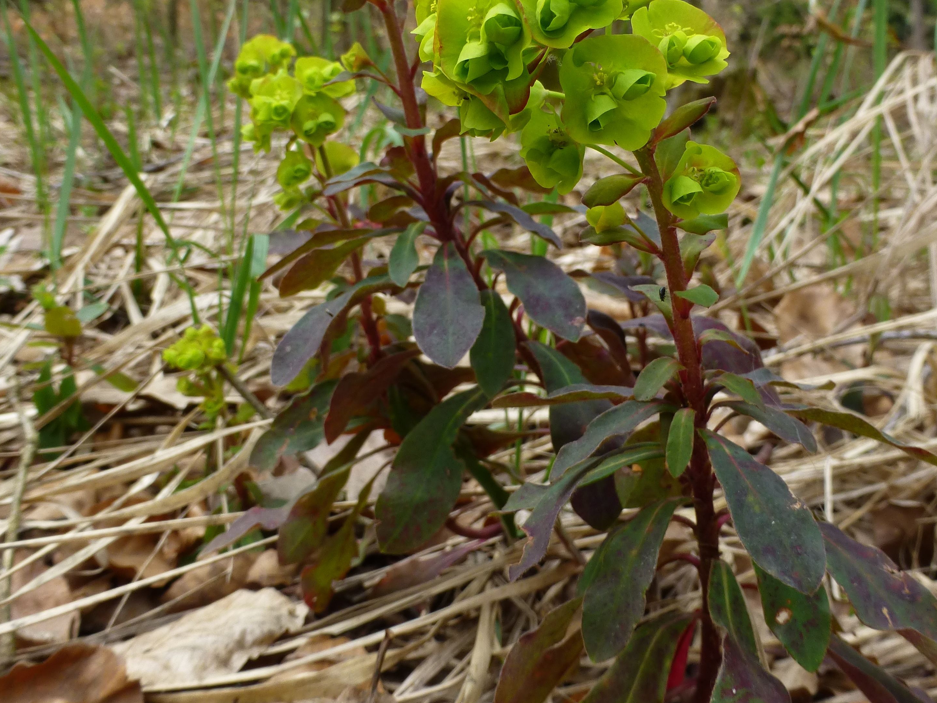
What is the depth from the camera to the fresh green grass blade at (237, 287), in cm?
58.0
